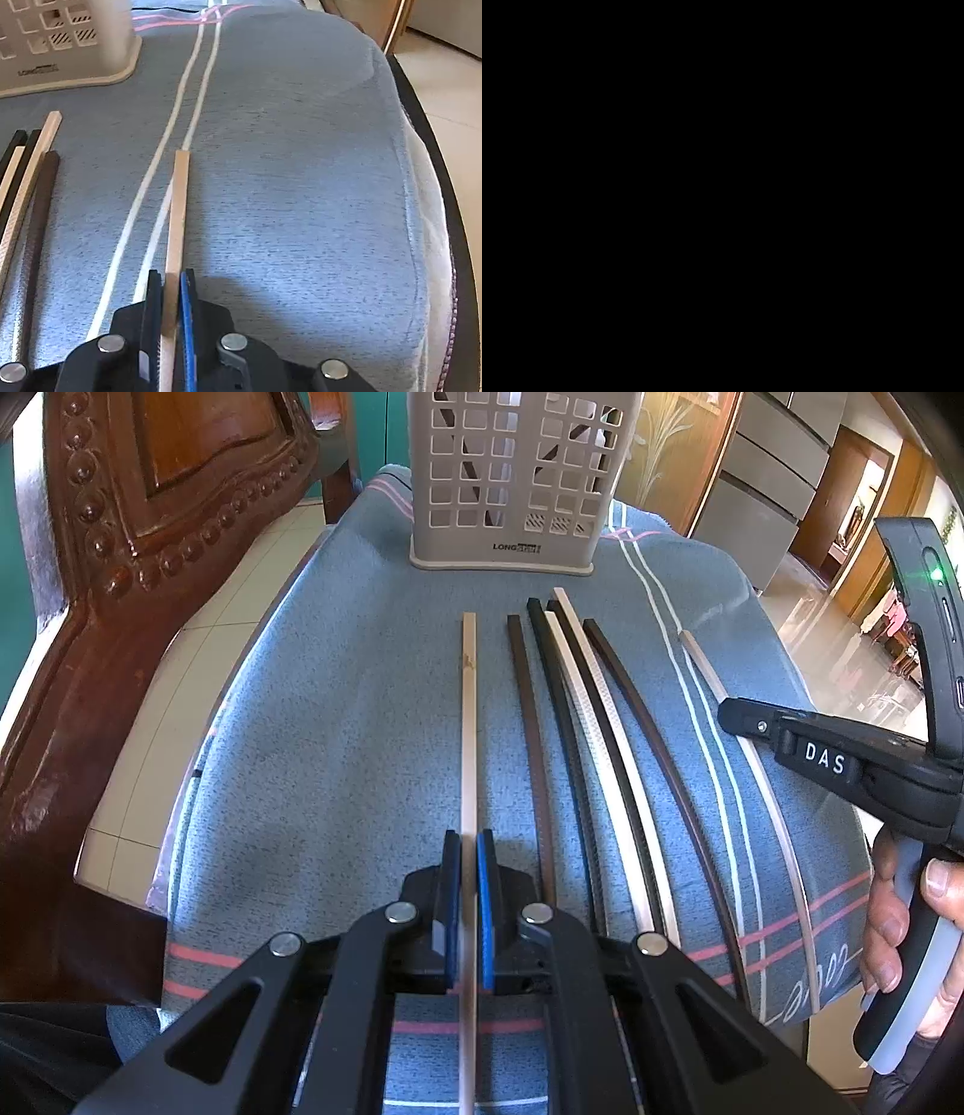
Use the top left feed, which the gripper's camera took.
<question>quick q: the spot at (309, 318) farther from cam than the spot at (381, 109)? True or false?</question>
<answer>false</answer>
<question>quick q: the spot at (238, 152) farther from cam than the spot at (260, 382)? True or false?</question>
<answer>true</answer>
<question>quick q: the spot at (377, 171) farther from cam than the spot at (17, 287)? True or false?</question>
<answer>true</answer>
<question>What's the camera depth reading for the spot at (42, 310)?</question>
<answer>112 mm</answer>
